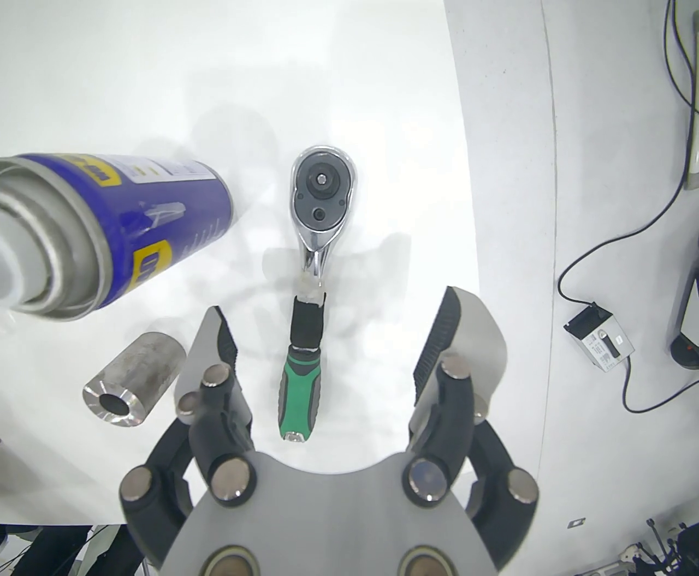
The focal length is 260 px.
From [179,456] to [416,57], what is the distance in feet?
0.60

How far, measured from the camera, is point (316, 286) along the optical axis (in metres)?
0.15

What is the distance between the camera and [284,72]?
12.0 cm

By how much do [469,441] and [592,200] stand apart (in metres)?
1.05

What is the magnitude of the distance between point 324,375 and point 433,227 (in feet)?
0.43

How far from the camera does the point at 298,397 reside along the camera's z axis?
182 millimetres

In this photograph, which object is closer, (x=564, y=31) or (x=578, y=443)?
(x=564, y=31)

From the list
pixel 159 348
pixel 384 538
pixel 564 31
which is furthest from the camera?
pixel 564 31

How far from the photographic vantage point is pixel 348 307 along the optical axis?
0.17 metres

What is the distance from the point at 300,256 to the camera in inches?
6.29

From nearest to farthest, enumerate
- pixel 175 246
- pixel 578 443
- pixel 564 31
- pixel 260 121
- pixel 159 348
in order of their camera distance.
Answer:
1. pixel 175 246
2. pixel 260 121
3. pixel 159 348
4. pixel 564 31
5. pixel 578 443

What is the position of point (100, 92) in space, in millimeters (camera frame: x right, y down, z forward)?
(-122, -101, 120)

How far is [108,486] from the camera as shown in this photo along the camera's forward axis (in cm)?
27.6

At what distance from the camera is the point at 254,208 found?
0.486 feet

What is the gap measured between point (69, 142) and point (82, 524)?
0.49 metres

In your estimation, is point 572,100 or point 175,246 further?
point 572,100

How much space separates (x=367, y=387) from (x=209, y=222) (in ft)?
0.52

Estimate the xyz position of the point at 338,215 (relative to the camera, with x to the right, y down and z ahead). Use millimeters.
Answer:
(-2, -36, 129)

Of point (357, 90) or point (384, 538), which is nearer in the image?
point (384, 538)

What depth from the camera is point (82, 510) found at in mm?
307

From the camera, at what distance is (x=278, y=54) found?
116 mm

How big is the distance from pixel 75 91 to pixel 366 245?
0.566 ft

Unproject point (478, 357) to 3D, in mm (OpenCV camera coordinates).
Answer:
(43, 21, 84)
